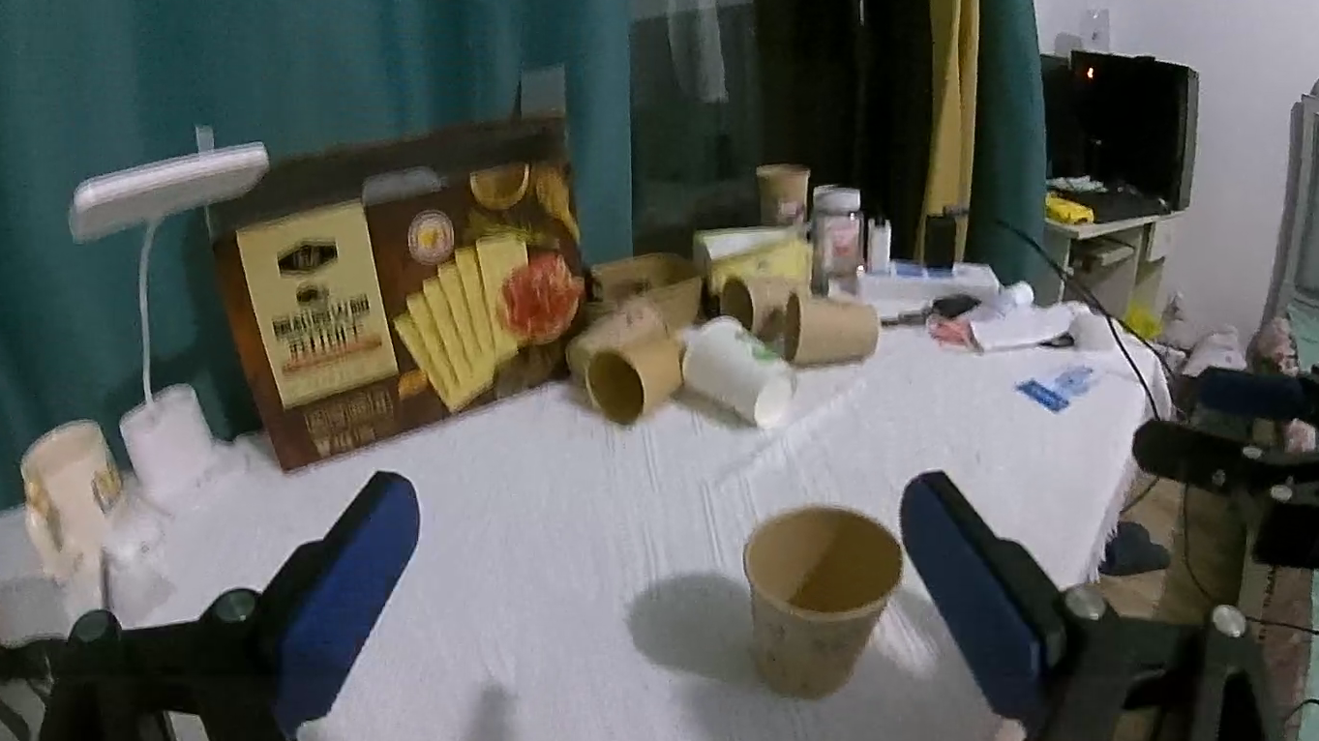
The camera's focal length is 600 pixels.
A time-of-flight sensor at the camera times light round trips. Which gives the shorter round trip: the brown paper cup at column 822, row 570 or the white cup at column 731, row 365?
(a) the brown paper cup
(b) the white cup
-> (a)
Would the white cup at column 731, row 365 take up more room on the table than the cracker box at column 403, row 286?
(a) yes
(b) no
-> (b)
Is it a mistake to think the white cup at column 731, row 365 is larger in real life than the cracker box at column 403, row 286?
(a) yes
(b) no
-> (a)
